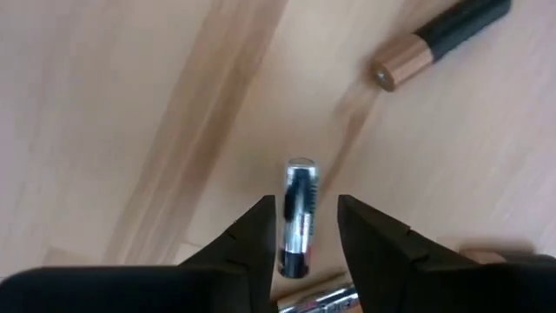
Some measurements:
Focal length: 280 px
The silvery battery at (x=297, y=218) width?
It measures about 0.011m.
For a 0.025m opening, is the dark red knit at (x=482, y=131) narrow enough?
The camera can't see the dark red knit from here.
